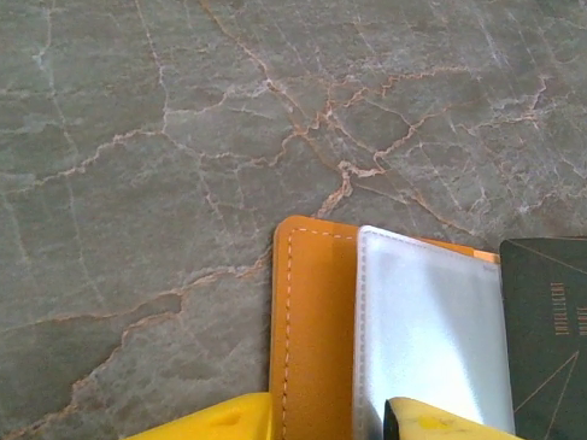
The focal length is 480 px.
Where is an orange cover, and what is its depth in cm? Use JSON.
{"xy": [313, 254], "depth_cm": 11.1}
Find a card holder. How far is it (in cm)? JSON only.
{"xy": [428, 301], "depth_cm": 11.8}
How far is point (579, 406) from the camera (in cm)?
12.1
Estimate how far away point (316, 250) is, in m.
0.111
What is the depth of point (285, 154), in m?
0.117
